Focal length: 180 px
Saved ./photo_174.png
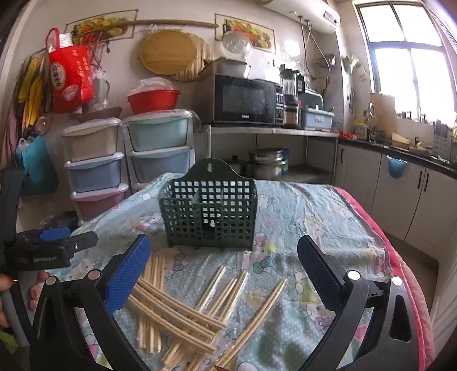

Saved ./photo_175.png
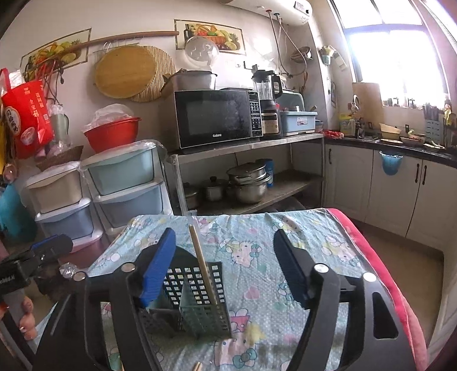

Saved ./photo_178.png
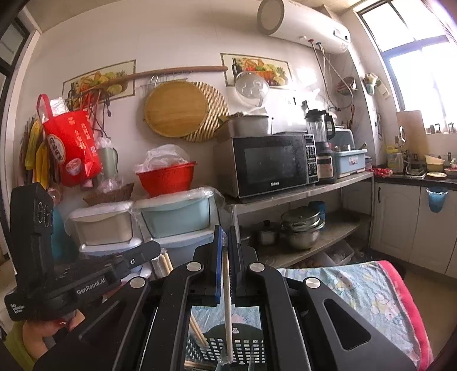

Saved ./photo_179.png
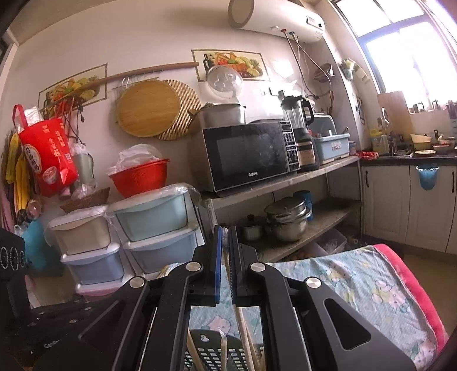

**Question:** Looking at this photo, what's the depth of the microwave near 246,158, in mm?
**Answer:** 763 mm

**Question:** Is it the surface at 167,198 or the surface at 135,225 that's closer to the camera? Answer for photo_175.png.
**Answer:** the surface at 135,225

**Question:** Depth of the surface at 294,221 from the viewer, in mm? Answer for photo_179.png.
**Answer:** 854 mm

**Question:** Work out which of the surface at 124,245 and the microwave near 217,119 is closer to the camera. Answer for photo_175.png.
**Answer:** the surface at 124,245

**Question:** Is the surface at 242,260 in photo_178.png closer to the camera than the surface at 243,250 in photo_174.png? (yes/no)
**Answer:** yes

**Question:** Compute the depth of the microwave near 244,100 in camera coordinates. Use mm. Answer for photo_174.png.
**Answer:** 893 mm

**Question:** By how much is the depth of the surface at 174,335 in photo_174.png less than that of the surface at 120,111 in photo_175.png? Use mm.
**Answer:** 533 mm

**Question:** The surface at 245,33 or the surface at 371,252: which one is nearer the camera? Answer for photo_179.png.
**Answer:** the surface at 371,252

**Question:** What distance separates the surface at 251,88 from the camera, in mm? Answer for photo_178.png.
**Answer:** 1081 mm

